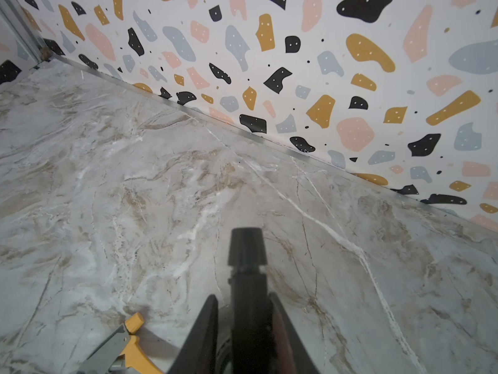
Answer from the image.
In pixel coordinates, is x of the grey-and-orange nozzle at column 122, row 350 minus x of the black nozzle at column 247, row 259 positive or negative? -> negative
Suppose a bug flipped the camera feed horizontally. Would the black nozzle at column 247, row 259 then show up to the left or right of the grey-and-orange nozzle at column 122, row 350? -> left
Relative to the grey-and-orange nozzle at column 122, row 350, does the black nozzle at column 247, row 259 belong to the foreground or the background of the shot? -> the foreground
